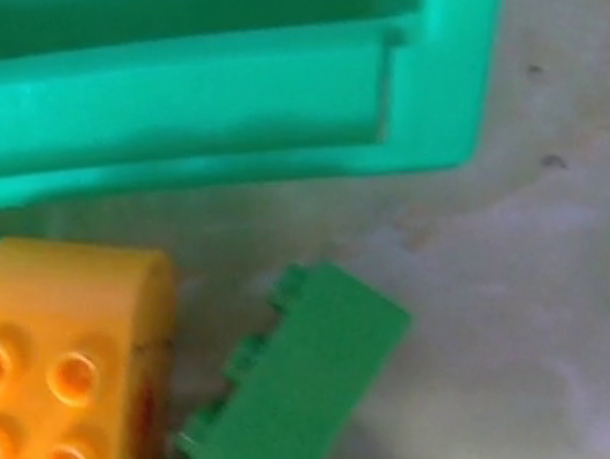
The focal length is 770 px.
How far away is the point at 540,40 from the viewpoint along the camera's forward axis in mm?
169

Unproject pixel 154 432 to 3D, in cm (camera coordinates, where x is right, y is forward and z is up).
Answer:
(-3.1, 15.2, -4.2)

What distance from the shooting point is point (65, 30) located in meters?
0.171

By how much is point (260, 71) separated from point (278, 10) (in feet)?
0.155

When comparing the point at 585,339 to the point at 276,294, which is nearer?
the point at 276,294

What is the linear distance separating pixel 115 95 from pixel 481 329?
0.088 metres

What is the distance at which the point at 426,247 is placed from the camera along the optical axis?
0.166 m

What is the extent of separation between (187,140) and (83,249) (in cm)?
3.0

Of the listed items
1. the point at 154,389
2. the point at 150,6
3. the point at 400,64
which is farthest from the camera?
the point at 150,6

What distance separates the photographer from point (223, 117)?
0.133m

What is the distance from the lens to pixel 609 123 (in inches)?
6.58

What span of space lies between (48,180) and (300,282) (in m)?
0.049

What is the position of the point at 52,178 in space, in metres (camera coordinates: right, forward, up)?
(-0.046, 0.135, 0.009)

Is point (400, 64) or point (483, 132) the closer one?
point (400, 64)

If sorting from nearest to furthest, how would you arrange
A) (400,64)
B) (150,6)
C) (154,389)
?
(400,64) < (154,389) < (150,6)

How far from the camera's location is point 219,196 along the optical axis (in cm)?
16.9

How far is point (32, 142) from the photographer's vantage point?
0.437 ft

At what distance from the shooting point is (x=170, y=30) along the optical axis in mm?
171

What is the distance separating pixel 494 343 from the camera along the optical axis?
164mm

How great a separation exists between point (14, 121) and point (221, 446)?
0.222ft

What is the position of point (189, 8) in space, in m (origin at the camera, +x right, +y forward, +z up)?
(-0.025, 0.171, 0.048)

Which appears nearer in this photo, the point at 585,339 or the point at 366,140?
the point at 366,140

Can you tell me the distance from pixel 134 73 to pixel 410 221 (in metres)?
0.068
